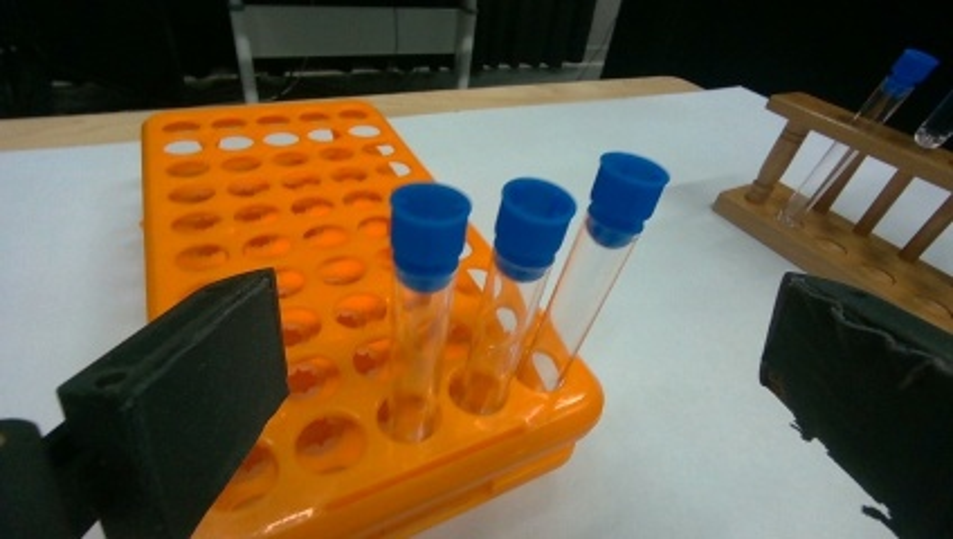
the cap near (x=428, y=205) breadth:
0.6 inches
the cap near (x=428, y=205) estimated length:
0.9 inches
